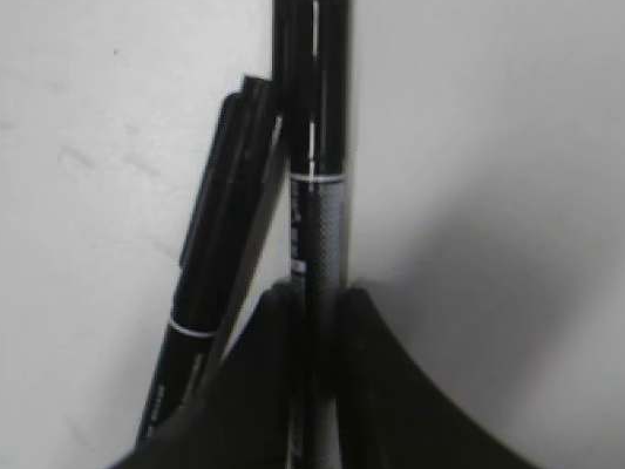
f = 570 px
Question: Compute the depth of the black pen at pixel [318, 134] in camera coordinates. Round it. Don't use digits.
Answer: ten centimetres

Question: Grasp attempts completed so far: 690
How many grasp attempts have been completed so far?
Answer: A total of 690 grasp attempts have been completed so far.

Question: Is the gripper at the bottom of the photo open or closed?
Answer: The gripper appears to be closed, with its dark fingers close together around the lower part of a pen.

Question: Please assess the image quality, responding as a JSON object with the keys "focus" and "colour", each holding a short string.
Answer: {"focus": "soft and somewhat blurry", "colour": "muted, nearly greyscale"}

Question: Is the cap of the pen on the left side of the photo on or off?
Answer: The cap of the pen on the left is on.

